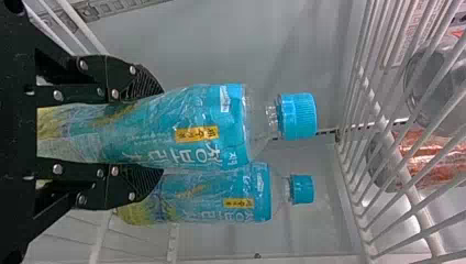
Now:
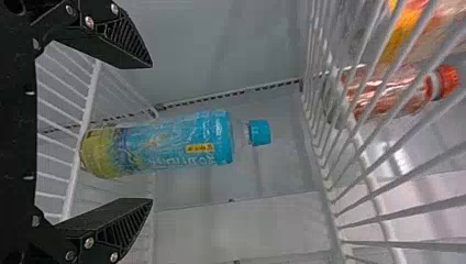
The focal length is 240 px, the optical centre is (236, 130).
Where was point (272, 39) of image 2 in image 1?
[312, 90]
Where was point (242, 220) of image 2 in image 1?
out of view
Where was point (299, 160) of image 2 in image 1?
[334, 216]
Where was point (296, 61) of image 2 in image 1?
[334, 112]
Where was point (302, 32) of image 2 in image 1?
[344, 86]
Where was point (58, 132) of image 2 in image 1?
hidden
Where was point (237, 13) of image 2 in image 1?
[281, 66]
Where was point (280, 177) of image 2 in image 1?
[313, 234]
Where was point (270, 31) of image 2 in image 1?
[311, 83]
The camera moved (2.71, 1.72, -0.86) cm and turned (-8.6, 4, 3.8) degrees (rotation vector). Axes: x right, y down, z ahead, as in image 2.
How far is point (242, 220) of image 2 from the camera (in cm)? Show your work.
In image 1: out of view, so can't triangulate
Estimated depth ≈ 37.0 cm
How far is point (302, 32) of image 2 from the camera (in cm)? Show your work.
In image 1: (344, 86)
Lens distortion: small
With the camera's turn undone = (344, 86) rotated by (8.6, -4, -3.8) degrees = (324, 43)
Shift in x = 324 - 302 = 22 px
Pixels from centre = 324 - 236 = 88 px
Depth = (focal length · move right - pixels from centre · move ahead) / shift = (240 · 2.71 - 88 · (-0.86)) / 22 = (650.4 - (-75.68)) / 22 = 726.08 / 22 = 33.0 cm
